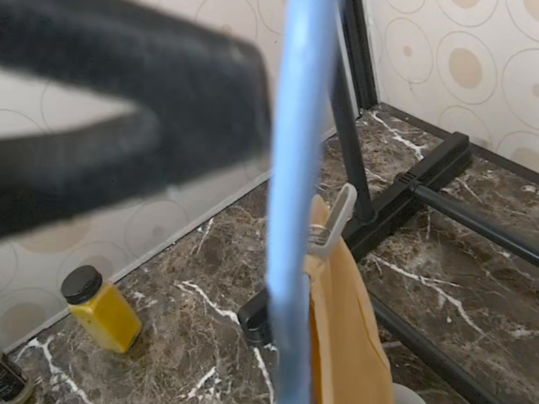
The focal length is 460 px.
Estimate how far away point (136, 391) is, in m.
0.517
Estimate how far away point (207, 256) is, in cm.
64.9
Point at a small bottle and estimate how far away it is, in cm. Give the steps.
Location: (99, 306)
Edge pixels: (70, 274), (132, 344)
Span in pixels = √((132 - 70)² + (344 - 274)²) = 94 px
True span ≈ 11.3 cm
Distance = focal length · true span / span in pixels = 460 · 11.3 / 94 = 55.3 cm
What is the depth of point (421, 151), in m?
0.697
